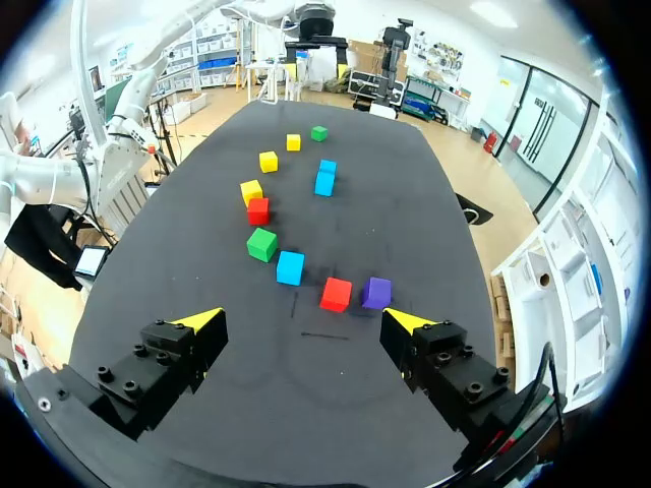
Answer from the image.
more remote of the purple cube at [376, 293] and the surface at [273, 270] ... the surface at [273, 270]
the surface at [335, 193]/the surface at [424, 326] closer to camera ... the surface at [424, 326]
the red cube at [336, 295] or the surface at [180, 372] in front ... the surface at [180, 372]
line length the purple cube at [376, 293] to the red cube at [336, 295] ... 0.050 meters
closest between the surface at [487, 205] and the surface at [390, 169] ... the surface at [390, 169]
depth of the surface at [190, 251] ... 0.288 meters
